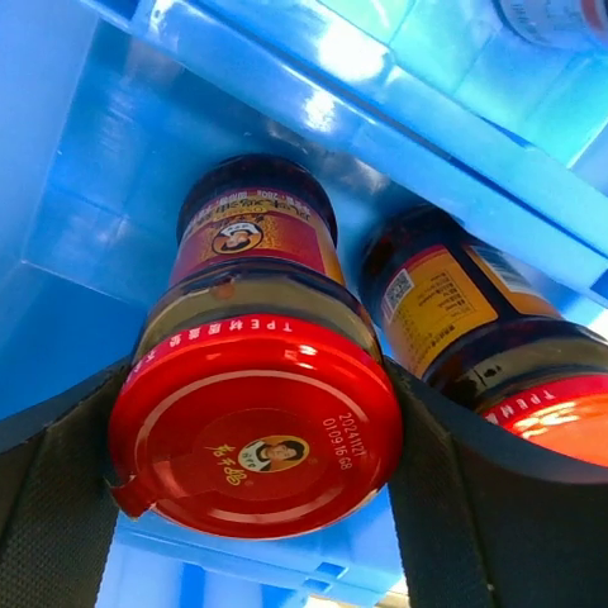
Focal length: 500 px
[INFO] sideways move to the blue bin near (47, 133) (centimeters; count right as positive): -8
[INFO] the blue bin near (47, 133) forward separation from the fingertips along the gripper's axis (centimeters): 8
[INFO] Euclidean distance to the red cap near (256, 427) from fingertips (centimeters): 5
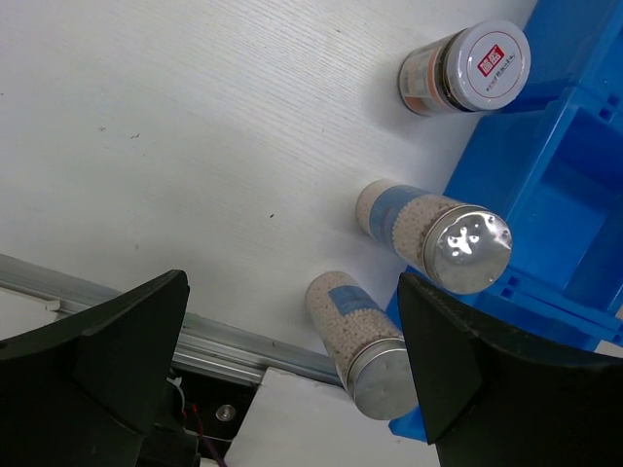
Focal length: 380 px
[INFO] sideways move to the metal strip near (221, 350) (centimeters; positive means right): -8
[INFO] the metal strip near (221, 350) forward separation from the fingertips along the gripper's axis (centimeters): 8
